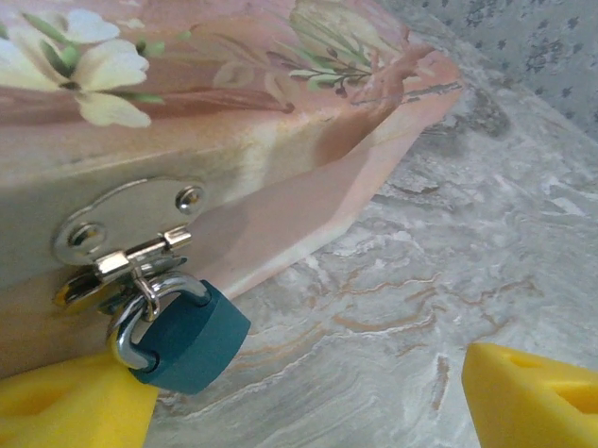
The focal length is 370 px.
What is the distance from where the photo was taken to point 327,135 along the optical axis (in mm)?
82

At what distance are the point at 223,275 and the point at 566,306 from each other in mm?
207

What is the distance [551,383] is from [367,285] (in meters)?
0.097

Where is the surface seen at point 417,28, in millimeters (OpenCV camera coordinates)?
(149, -246, 463)

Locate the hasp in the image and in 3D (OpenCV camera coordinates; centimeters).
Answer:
[121,248], at (-3.0, 0.4, 6.3)

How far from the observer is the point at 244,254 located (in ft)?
0.372

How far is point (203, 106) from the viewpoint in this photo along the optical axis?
2.54 inches

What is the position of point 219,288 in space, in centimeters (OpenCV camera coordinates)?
(-2.6, 2.1, 11.9)

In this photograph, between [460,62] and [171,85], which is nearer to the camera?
[171,85]

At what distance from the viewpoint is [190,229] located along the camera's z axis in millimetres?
82

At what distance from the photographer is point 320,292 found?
0.152m

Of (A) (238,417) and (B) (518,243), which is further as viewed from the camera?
(B) (518,243)

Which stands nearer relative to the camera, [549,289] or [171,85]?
[171,85]

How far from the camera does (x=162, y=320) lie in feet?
0.267

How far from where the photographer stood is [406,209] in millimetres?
211

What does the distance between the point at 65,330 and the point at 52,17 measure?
6.0 centimetres

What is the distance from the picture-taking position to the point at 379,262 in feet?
0.578
